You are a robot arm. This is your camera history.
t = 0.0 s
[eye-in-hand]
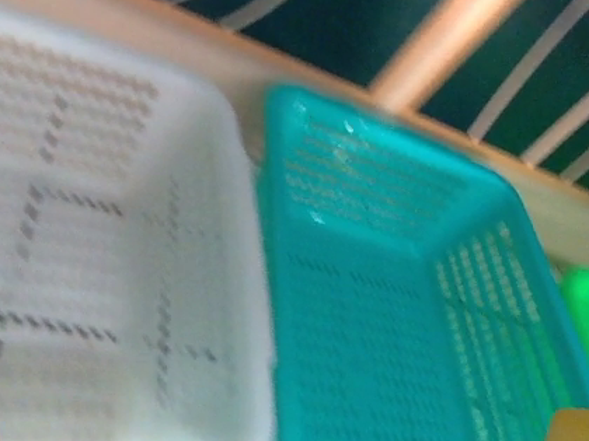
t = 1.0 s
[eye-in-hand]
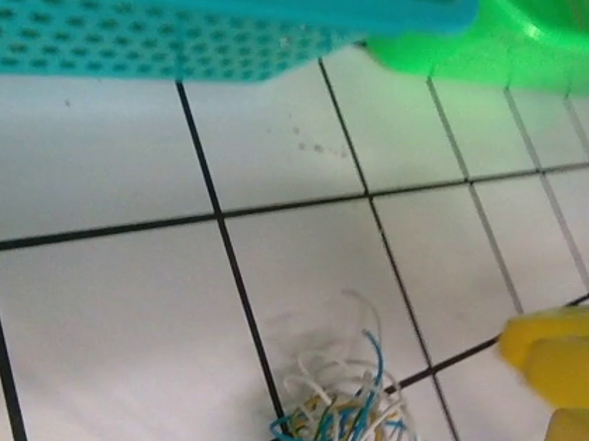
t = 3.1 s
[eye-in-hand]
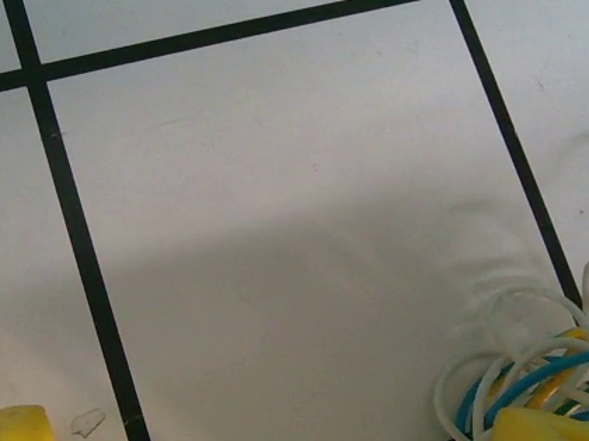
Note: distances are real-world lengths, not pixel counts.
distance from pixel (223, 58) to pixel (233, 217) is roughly 4 centimeters
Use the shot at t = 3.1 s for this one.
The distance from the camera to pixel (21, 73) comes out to 11 centimeters.
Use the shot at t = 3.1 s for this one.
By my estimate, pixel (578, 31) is 15 centimeters from the camera.
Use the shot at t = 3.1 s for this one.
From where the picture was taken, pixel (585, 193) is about 14 centimeters away.
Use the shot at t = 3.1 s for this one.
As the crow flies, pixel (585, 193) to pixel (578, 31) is 4 centimeters.
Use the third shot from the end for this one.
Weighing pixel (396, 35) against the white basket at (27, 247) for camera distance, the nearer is the white basket at (27, 247).
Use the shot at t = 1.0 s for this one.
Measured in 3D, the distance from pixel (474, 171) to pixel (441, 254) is 8 centimeters.
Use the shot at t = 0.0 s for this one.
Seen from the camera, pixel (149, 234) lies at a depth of 38 centimeters.
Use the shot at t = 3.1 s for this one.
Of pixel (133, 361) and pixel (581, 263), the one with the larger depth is pixel (581, 263).
